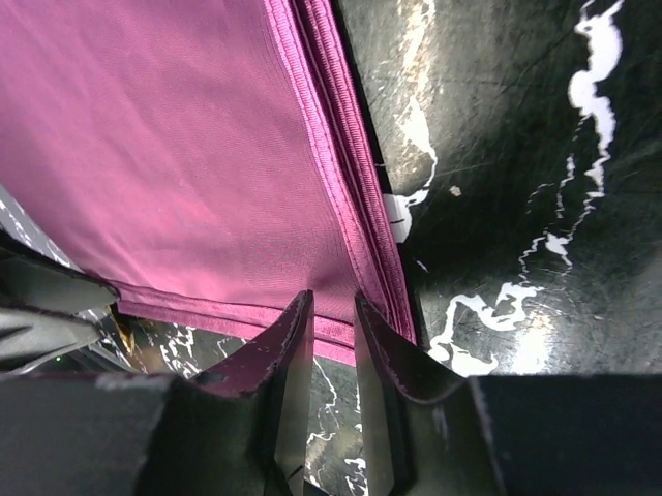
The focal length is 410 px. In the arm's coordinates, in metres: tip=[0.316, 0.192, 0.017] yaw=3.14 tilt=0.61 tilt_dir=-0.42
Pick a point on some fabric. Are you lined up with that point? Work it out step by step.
Fabric: at (184, 144)
Where the gripper would land if lowered straight down: (342, 291)
Gap right in the picture ≈ -0.071 m
Gap up in the picture ≈ 0.045 m
Picture right, in the arm's axes = (cos(yaw), sin(yaw)) = (cos(3.14), sin(3.14)) = (-1.000, 0.002)
Picture up, in the arm's axes = (-sin(yaw), cos(yaw)) = (-0.002, -1.000)
Move = gap right × picture right + gap up × picture up = -0.071 × (-1.000, 0.002) + 0.045 × (-0.002, -1.000) = (0.071, -0.045) m
Goal = tip + move = (0.316, 0.192) + (0.071, -0.045) = (0.387, 0.147) m
Distance to move = √(0.071² + (-0.045)²) = 0.084 m
Lined up (within 0.02 m)? 0.084 ≥ 0.02, so no
